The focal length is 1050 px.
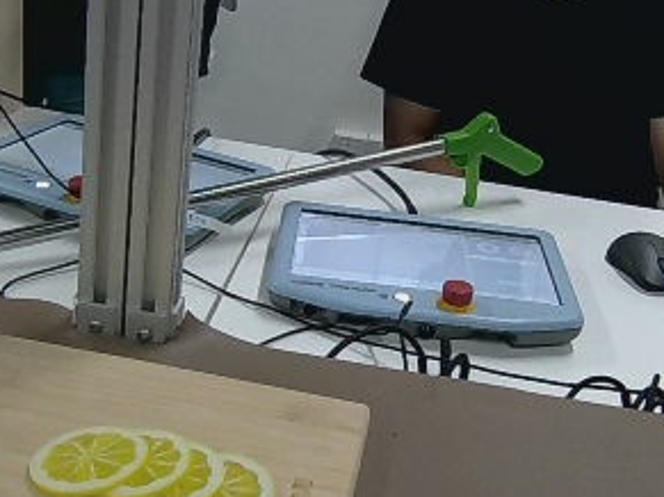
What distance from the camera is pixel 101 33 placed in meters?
0.618

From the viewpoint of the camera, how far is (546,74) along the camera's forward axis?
153.1 cm

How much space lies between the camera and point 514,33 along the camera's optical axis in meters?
1.530

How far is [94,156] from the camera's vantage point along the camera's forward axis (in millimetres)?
649

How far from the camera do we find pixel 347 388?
0.681 m

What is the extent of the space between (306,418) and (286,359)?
90 mm

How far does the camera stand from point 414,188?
1305mm

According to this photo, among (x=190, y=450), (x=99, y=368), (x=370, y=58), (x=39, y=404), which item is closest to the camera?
(x=190, y=450)

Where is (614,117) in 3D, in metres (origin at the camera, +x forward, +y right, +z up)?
(1.535, 0.415, 0.192)

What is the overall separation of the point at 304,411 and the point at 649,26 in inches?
42.64

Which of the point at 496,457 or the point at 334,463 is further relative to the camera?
the point at 496,457

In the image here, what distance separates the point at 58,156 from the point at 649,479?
79.6 centimetres

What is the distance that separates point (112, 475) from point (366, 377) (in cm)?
21.2

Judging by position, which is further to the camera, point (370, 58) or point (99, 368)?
point (370, 58)

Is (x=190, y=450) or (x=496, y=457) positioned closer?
(x=190, y=450)

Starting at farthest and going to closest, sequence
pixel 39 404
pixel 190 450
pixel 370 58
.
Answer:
pixel 370 58
pixel 39 404
pixel 190 450

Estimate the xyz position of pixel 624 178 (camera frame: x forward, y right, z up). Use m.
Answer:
(1.574, 0.440, 0.105)

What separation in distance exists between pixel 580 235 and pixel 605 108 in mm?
356

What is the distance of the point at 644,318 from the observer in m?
1.070

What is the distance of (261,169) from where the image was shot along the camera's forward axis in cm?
121.5

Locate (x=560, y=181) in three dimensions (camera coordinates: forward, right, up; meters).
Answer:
(1.586, 0.345, 0.102)

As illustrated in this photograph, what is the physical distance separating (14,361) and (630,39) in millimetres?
1132

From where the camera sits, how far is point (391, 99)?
5.343ft
